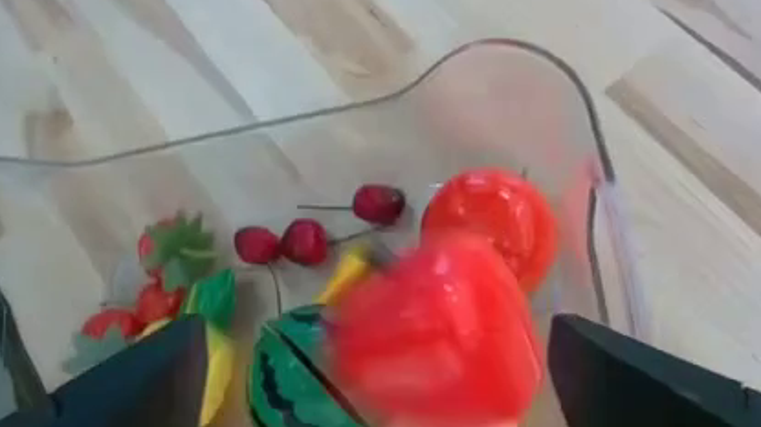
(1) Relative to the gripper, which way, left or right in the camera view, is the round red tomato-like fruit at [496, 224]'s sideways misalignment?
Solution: right
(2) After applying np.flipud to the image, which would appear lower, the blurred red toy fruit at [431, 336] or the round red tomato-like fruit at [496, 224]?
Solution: the round red tomato-like fruit
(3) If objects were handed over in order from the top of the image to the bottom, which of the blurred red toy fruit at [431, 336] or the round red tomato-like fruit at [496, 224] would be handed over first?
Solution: the round red tomato-like fruit
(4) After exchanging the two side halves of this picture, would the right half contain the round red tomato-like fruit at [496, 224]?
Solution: no
